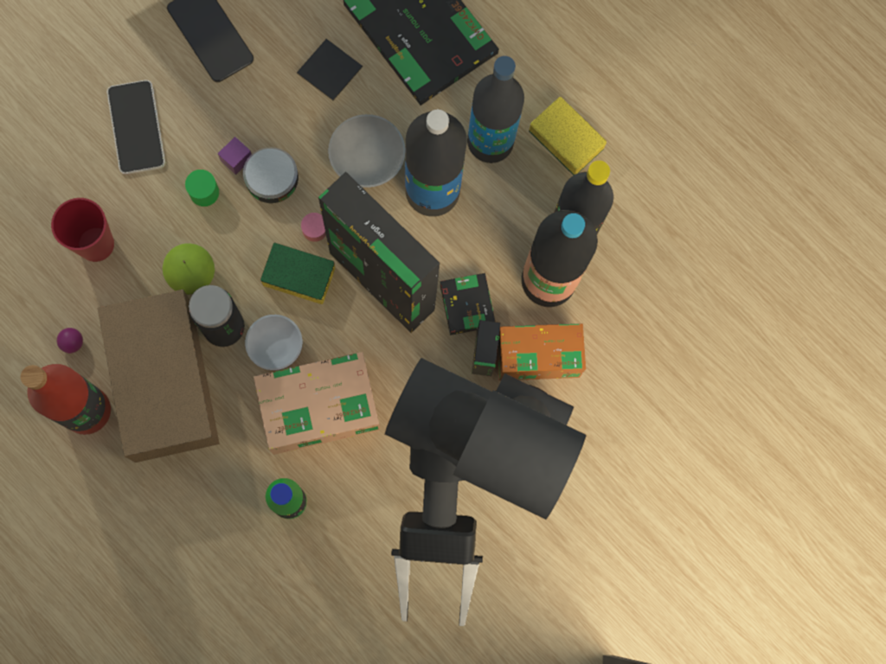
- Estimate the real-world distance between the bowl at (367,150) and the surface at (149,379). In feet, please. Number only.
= 1.7
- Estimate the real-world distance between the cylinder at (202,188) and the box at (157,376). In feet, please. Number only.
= 1.0
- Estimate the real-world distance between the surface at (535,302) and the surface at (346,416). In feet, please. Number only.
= 1.2
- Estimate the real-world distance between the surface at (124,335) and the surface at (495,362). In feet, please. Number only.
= 1.8
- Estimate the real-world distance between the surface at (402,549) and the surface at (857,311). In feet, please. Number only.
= 3.0
